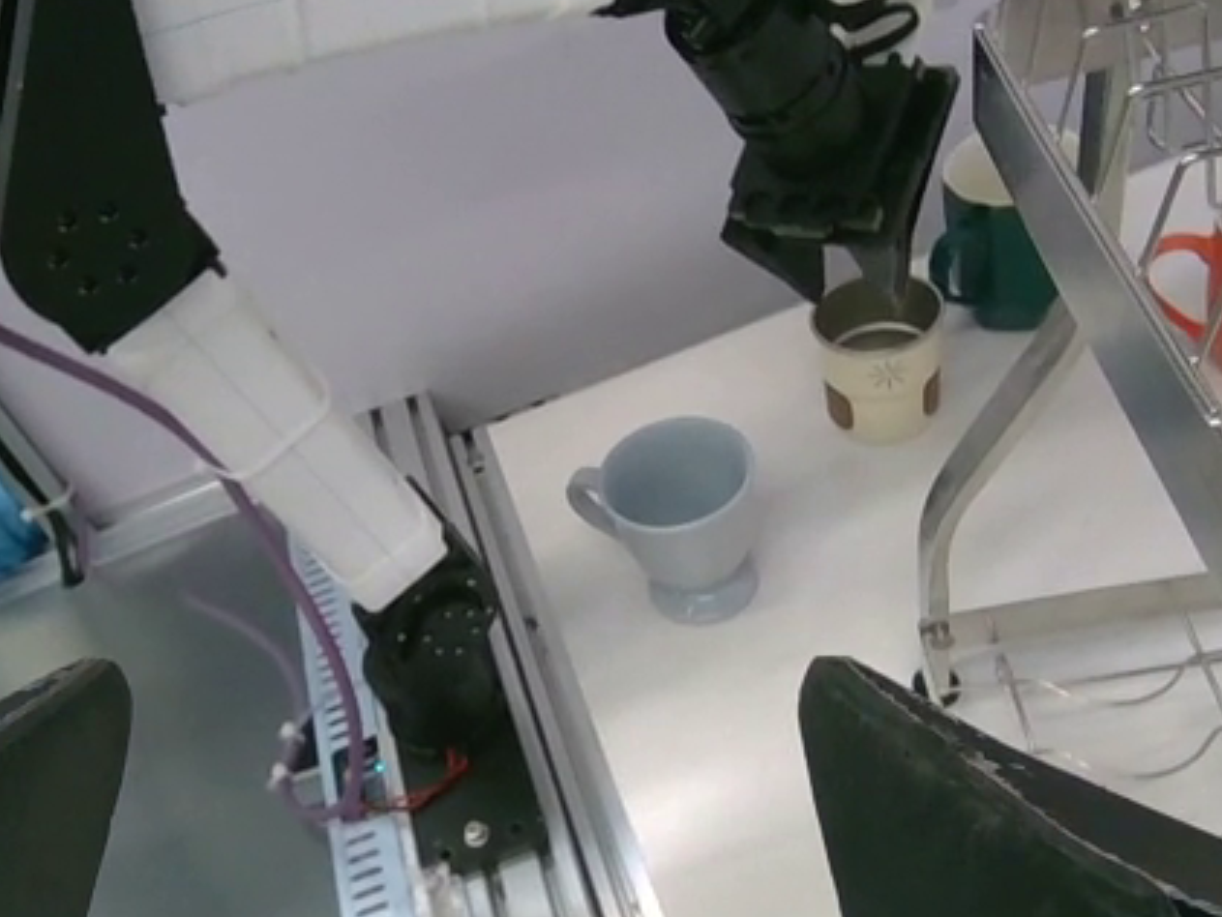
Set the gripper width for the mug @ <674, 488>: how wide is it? 8.3cm
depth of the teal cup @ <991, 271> 70.4cm
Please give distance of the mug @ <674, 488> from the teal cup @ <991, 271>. 25.0cm
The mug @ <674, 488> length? 11.9cm
